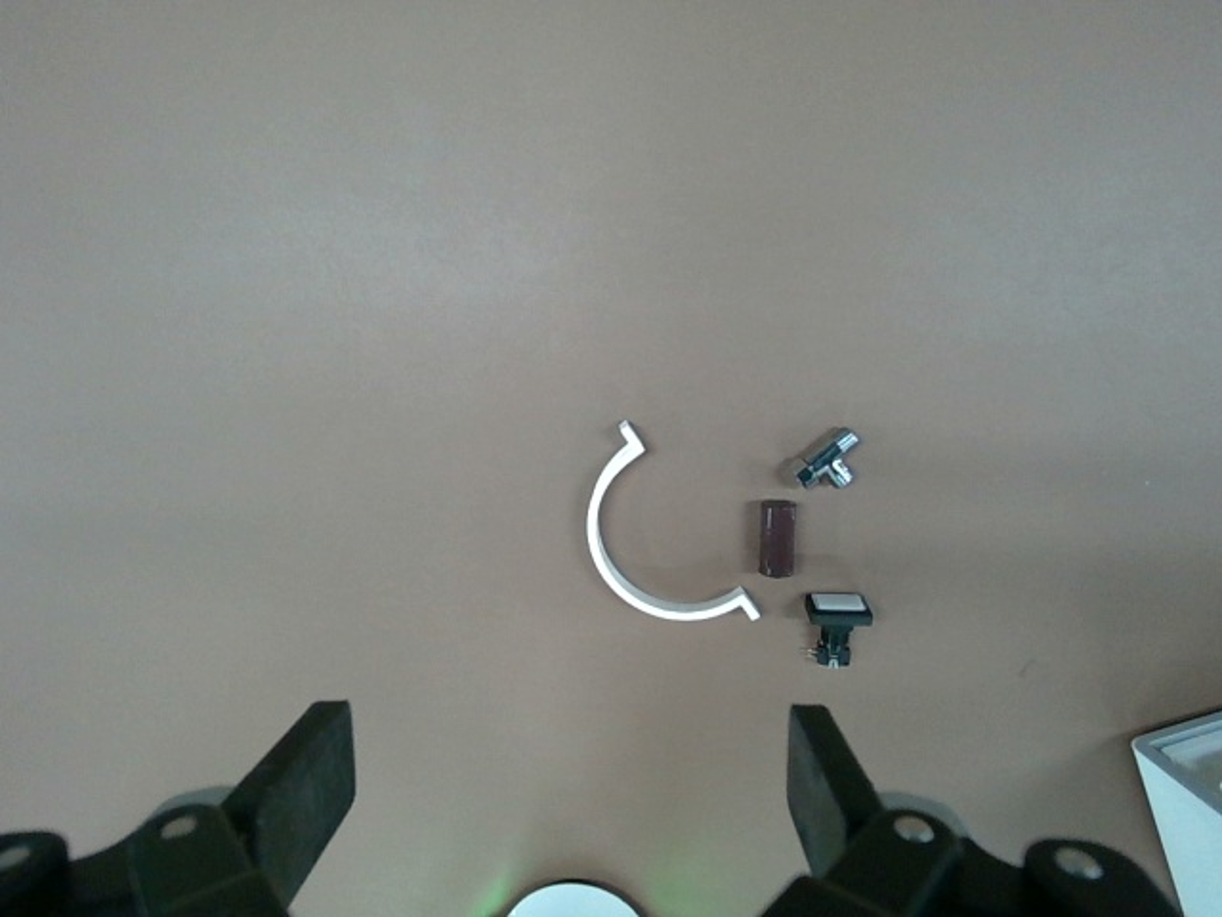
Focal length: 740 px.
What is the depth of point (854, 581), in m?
0.636
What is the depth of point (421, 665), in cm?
67.2
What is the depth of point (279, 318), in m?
0.624
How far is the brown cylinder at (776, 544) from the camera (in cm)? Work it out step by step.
Real size: about 6.4 cm
Edge pixels: (776, 577), (778, 501)
Size in the image = sqrt((778 - 776)^2 + (577 - 501)^2) = 76 px
Depth = focal length * real size / size in the image = 740 * 6.4 / 76 = 62.3 cm
